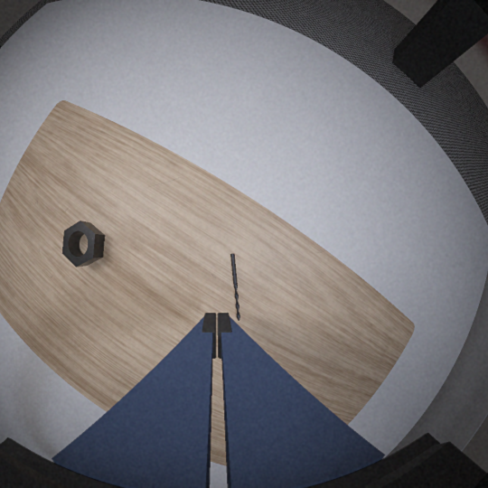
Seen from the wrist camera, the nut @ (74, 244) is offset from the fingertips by 5.6 inches to the left.
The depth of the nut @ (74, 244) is 7.6 inches.
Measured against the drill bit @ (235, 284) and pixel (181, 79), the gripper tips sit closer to the drill bit @ (235, 284).
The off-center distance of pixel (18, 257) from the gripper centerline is 9.8 inches to the left.
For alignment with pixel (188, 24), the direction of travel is left.
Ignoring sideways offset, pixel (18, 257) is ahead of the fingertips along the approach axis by 2.4 inches.
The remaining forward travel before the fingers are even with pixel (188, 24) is 2.6 inches.
